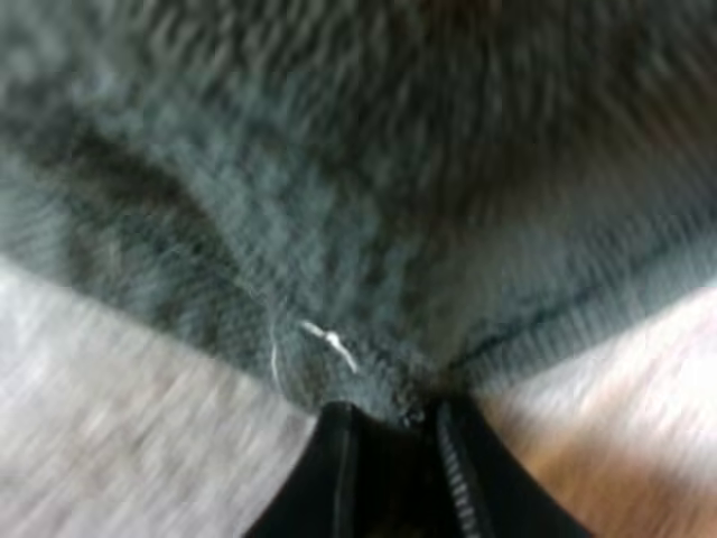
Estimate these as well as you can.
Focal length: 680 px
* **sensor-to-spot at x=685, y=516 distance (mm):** 118
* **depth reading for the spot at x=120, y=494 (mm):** 116
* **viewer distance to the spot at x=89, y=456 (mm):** 116
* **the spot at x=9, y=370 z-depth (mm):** 114
